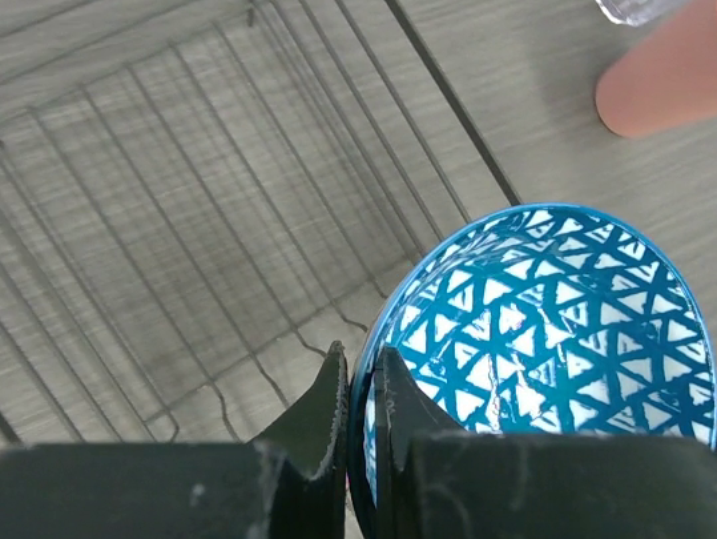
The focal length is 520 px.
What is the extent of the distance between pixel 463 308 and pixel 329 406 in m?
0.09

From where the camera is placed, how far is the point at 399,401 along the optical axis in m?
0.10

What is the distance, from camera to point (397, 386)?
10.5cm

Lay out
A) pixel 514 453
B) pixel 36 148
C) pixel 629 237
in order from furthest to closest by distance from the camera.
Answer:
pixel 36 148 > pixel 629 237 > pixel 514 453

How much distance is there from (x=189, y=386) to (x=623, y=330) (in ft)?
0.87

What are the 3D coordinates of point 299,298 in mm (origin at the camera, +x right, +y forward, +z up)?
(-39, 356, -20)

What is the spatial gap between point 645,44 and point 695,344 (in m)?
0.30

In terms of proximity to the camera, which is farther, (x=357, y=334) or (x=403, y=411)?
(x=357, y=334)

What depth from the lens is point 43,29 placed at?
333 mm

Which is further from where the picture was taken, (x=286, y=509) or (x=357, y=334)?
(x=357, y=334)

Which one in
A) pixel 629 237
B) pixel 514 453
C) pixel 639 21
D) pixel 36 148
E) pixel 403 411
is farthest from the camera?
pixel 639 21

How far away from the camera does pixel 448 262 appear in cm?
15.2

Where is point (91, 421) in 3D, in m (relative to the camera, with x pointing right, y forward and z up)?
(-0.165, 0.323, -0.094)

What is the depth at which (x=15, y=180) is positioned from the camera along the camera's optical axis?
32.4 centimetres

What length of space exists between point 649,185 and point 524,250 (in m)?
0.33

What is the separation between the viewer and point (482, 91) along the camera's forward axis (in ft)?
1.30

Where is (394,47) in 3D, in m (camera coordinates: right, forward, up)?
(0.026, 0.382, 0.160)

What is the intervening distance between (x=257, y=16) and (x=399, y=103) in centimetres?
11.3

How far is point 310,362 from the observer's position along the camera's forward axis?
35.5cm

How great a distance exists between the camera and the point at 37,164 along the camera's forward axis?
1.075 feet

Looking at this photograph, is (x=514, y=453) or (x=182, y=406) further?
(x=182, y=406)

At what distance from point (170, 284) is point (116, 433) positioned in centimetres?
9.8

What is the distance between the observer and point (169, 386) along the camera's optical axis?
33.4 centimetres
